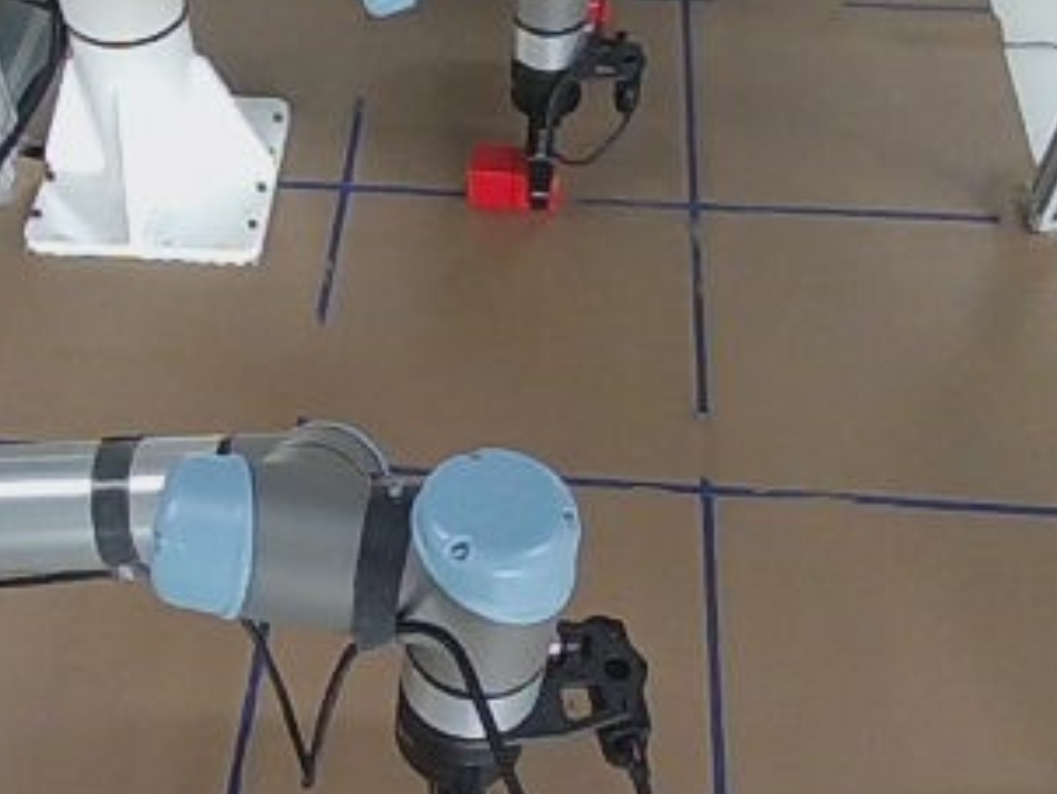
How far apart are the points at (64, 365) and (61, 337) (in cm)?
4.1
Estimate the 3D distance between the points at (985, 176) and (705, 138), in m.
0.325
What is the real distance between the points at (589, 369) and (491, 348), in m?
0.104
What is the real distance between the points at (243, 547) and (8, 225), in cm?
101.4
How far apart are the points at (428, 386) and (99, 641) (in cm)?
41.2
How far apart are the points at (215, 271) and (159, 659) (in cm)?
47.6
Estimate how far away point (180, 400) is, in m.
1.303
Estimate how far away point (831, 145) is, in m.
1.528
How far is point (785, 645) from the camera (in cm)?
114.2
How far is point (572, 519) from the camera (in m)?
0.578
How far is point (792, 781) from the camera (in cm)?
106.5
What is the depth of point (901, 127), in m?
1.552
